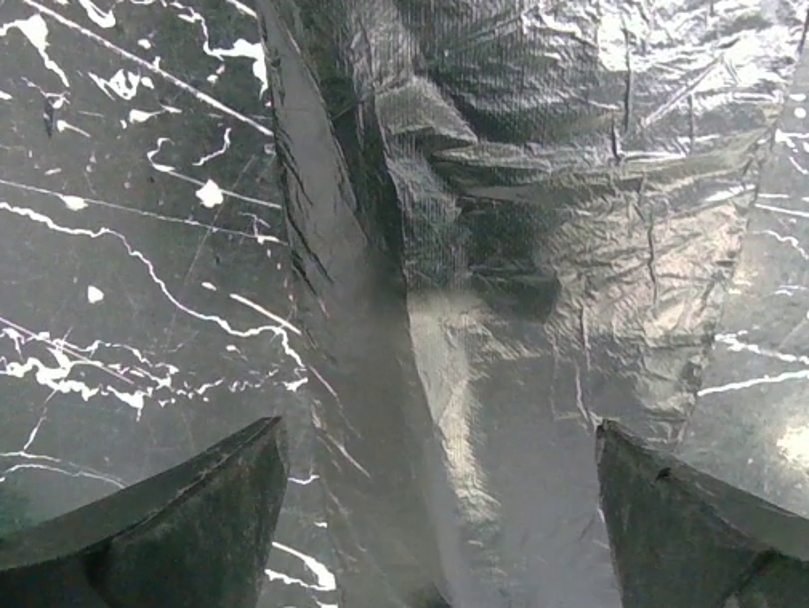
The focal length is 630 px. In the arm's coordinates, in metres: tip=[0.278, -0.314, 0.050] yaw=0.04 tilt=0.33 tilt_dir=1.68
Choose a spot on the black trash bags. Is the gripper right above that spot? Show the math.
Black trash bags: at (540, 206)
Going straight down, the gripper lands at: (443, 354)
Error right in the image: about 0.024 m
Error up in the image: about 0.045 m
Image right, in the arm's axes = (cos(yaw), sin(yaw)) = (cos(0.04), sin(0.04)) = (0.999, 0.040)
Image up, in the arm's axes = (-sin(yaw), cos(yaw)) = (-0.040, 0.999)
Move = error right * image right + error up * image up = 0.024 * (0.999, 0.040) + 0.045 * (-0.040, 0.999) = (0.022, 0.046) m
New position = tip + move = (0.278, -0.314) + (0.022, 0.046) = (0.300, -0.268) m
Distance to move = sqrt(0.022^2 + 0.046^2) = 0.051 m
Lined up (within 0.02 m)? 0.051 >= 0.02, so no
